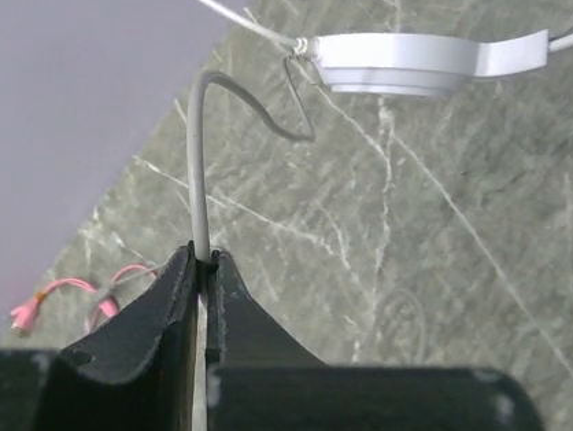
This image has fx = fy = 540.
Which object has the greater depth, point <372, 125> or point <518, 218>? Farther: point <372, 125>
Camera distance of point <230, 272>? Approximately 122 mm.
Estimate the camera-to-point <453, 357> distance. The camera is 441 mm from point <453, 357>.
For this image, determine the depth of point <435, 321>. Around 457 mm.
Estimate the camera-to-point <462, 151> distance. That's 495 mm.
